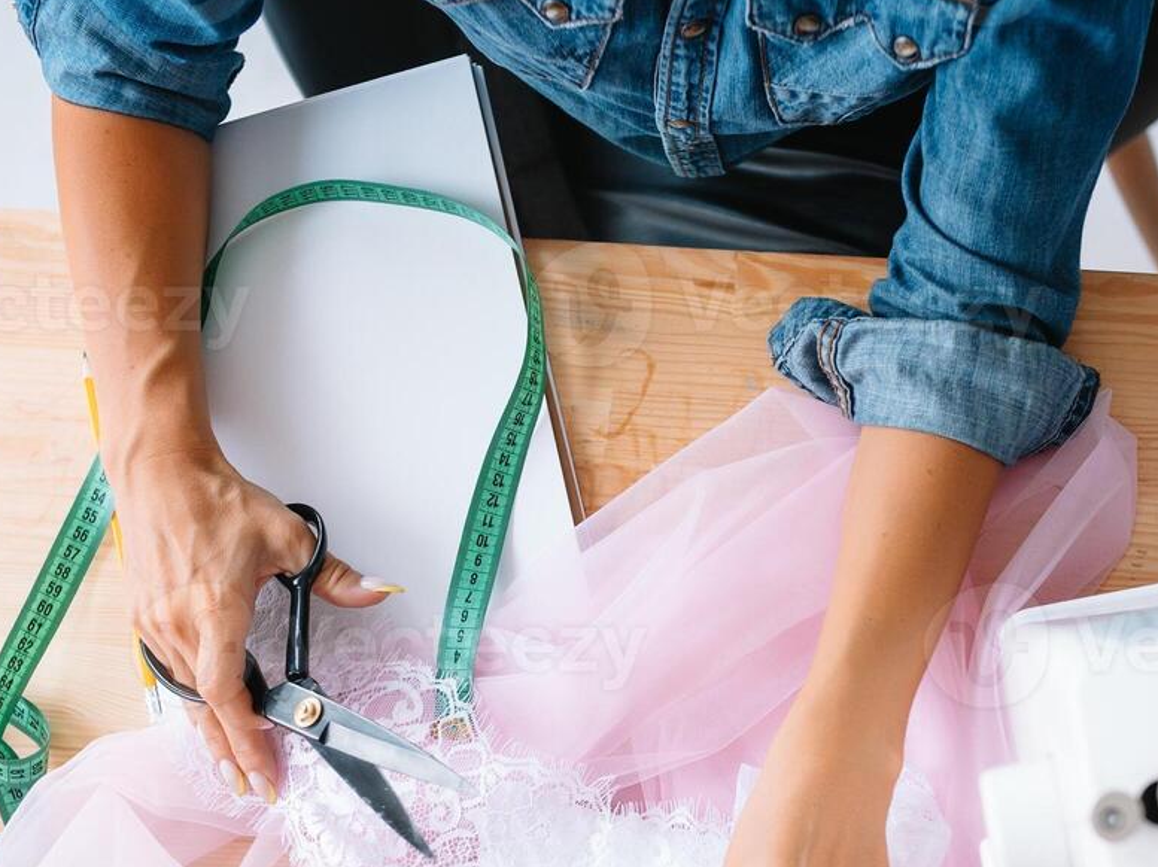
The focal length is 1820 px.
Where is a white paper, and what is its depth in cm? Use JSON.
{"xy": [377, 331], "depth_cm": 89.1}
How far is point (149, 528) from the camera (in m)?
0.841
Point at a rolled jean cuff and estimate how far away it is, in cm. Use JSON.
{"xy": [935, 377], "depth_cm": 79.0}
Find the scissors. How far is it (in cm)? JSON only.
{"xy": [322, 711], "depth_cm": 81.3}
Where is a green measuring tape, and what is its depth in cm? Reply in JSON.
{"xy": [70, 569], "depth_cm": 90.2}
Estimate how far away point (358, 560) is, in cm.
87.6
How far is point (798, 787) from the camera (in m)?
0.752
